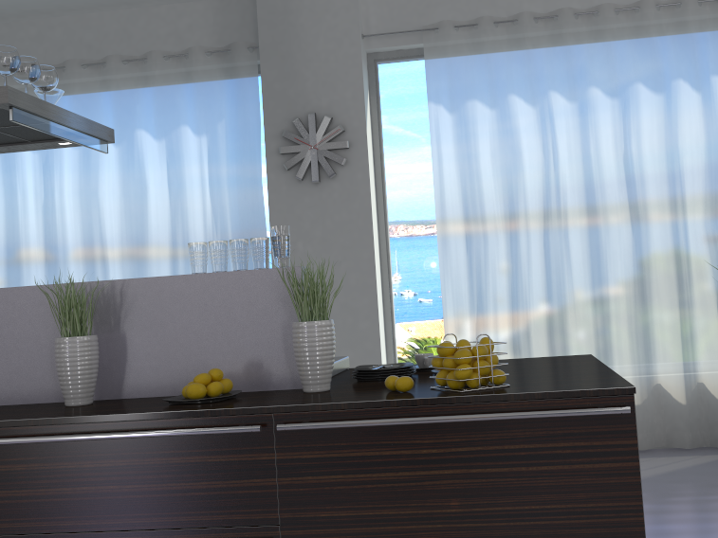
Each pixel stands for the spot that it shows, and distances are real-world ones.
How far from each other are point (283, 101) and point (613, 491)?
431cm

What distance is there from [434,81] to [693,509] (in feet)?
11.0

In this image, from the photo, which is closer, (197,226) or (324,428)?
(324,428)

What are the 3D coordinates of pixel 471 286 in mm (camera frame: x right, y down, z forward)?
(795, 123, 5886)

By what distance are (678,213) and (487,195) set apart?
1.32m

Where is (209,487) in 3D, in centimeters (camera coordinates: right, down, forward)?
(-46, 68, 264)

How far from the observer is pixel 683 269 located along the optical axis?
5.67 metres

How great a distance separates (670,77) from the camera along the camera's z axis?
18.8 feet

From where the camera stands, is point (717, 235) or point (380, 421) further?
point (717, 235)

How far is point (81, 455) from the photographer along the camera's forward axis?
8.91 feet

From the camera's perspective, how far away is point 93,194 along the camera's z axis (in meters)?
6.43

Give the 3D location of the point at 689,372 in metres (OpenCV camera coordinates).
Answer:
(2.25, 0.71, 5.64)

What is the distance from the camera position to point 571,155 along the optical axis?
5796mm

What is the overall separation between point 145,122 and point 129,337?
11.6ft

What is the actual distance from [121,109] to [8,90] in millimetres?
3045

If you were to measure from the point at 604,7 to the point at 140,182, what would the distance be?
360cm

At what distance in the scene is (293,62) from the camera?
6.10 metres

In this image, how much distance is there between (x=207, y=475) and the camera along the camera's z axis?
265 cm

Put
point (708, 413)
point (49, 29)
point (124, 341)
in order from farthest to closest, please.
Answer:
point (49, 29)
point (708, 413)
point (124, 341)

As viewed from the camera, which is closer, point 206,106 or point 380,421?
point 380,421

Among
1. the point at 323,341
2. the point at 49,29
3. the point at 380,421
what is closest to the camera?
the point at 380,421

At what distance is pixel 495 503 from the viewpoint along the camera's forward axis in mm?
2490

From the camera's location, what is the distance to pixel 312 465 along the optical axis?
259 centimetres
